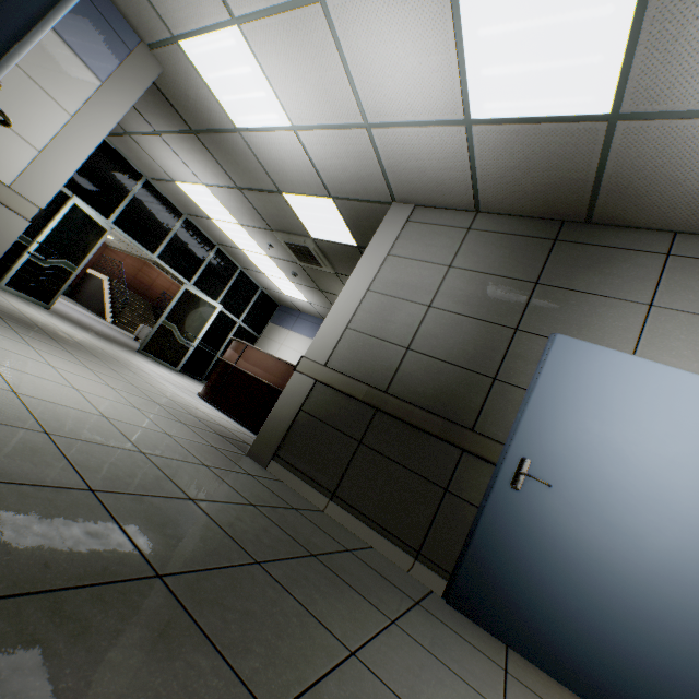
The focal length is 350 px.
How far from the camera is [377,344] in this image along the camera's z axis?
3.47m

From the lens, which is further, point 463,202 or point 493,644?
point 463,202

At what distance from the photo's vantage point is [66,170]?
368 cm

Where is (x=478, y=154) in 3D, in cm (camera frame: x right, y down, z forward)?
(113, -171, 306)

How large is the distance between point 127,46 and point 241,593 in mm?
5277

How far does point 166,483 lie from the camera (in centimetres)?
176

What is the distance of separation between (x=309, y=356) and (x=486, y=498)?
6.90ft

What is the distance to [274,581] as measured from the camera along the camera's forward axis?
4.58ft

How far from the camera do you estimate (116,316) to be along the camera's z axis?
614 inches

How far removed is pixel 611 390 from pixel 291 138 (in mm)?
4053

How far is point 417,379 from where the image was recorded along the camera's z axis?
3.15 meters

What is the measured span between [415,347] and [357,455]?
112 centimetres

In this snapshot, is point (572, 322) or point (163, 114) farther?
point (163, 114)

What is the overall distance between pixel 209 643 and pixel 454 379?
2521 millimetres

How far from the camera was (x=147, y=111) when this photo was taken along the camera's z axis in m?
5.08

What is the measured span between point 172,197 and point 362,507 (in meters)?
7.74

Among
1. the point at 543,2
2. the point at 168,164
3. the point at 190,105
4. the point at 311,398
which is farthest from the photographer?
the point at 168,164

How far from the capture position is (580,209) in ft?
10.0

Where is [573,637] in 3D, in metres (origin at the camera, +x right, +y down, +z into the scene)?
(1.26, 1.62, 1.96)

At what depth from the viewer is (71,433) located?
1.73 meters

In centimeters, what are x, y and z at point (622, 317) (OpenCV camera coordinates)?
(212, -25, 272)

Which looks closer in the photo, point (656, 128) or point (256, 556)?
point (256, 556)

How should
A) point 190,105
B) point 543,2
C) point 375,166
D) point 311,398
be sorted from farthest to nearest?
1. point 190,105
2. point 375,166
3. point 311,398
4. point 543,2
